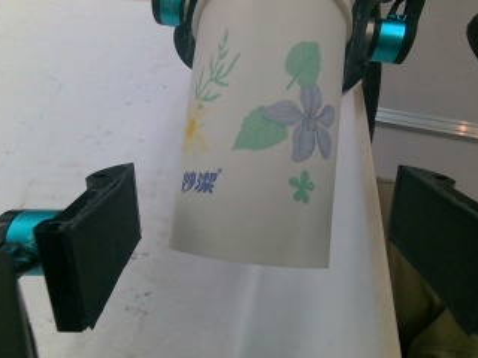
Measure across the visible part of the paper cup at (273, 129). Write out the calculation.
Actual size: about 5.0 cm
Opposite edges: (189, 121), (336, 135)
Apparent size = sqrt((336 - 189)^2 + (135 - 121)^2) = 148 px
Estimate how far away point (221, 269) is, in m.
0.217
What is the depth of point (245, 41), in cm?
10.5
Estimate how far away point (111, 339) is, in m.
0.189
